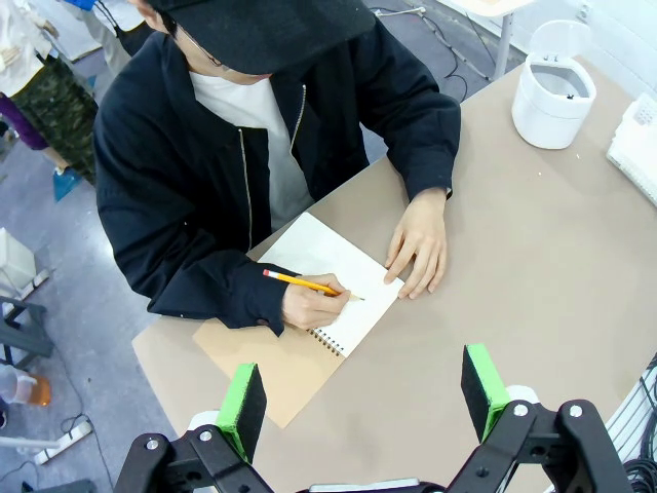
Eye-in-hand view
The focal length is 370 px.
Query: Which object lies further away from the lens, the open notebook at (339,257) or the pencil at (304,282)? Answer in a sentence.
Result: The open notebook sits farther back.
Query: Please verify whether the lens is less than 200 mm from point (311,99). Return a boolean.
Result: false
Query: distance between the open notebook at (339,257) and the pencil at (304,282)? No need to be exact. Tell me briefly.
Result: Somewhere around 101 mm.
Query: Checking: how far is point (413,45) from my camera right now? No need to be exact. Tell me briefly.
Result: Close to 2012 mm.
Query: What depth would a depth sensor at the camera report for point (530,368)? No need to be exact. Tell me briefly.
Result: 470 mm, roughly.
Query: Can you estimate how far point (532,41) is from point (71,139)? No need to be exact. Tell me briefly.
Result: Approximately 1818 mm.
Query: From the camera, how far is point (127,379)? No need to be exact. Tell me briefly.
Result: Looks like 1418 mm.
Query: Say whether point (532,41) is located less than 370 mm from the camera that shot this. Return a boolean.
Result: false
